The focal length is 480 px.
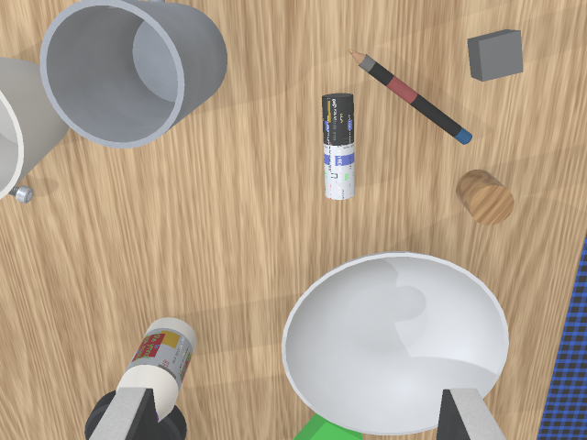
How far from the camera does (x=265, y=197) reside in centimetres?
35.9

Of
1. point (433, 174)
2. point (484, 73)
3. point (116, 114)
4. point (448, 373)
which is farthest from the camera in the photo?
point (448, 373)

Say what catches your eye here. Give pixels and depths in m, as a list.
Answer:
- mug (130,68): 0.313 m
- bottle (161,362): 0.356 m
- pen (411,97): 0.317 m
- battery (338,145): 0.319 m
- bowl (393,341): 0.400 m
- cube (495,55): 0.290 m

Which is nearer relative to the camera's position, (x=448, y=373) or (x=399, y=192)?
(x=399, y=192)

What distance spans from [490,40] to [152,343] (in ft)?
1.038

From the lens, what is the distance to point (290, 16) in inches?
12.16

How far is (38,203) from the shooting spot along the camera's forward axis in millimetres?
369

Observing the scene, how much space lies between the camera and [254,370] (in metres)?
0.423

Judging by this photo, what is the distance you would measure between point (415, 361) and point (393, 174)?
0.165 metres

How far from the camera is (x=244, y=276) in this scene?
386 mm

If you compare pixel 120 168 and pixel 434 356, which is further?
pixel 434 356

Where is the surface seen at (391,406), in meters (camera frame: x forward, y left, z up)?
(0.398, -0.081, -0.155)

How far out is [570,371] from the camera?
1452mm

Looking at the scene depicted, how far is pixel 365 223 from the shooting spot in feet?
1.192

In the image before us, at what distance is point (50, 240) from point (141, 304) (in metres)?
0.088

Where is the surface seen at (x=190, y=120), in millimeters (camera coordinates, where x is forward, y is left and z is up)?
(338, 73, 70)

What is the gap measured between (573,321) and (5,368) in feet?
4.709

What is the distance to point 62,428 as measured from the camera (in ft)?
1.513
